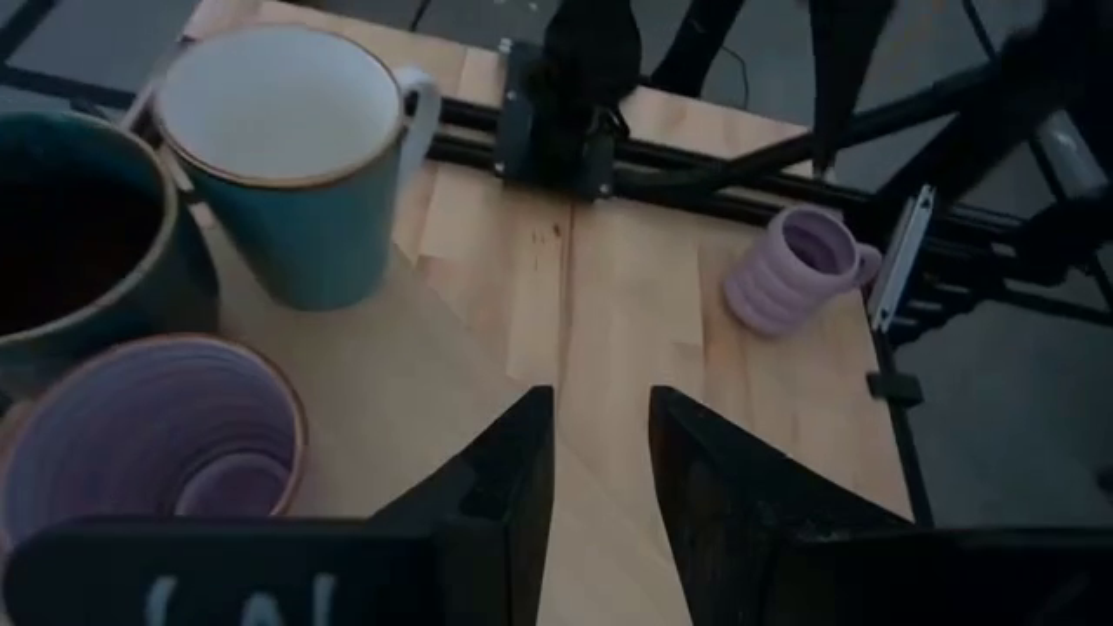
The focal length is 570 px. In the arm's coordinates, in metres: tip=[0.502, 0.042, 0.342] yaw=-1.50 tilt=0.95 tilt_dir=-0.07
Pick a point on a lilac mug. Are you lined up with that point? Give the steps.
Lilac mug: at (148, 437)
Spot straight below the gripper: (478, 616)
Gap right in the image ≈ -0.146 m
Gap up in the image ≈ 0.035 m
Image right, in the arm's axes = (cos(yaw), sin(yaw)) = (cos(-1.50), sin(-1.50)) = (0.071, -0.997)
Image up, in the arm's axes = (-sin(yaw), cos(yaw)) = (0.997, 0.071)
Move = gap right · image right + gap up · image up = -0.146 · (0.071, -0.997) + 0.035 · (0.997, 0.071) = (0.025, 0.148) m
Target = tip + move = (0.502, 0.042) + (0.025, 0.148) = (0.527, 0.190) m
Length of the move = √(0.025² + 0.148²) = 0.150 m
Lined up (within 0.02 m)? 0.150 ≥ 0.02, so no
